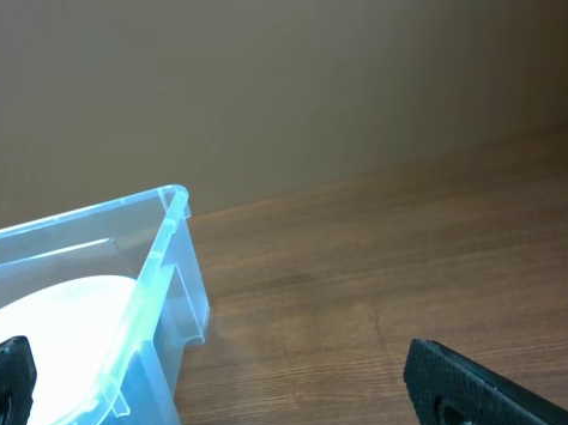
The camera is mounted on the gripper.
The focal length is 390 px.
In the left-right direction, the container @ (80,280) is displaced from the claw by 0.158 m left.
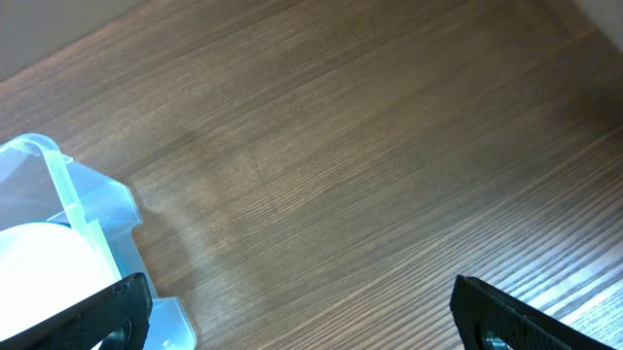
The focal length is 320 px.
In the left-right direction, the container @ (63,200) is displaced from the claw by 0.217 m left.
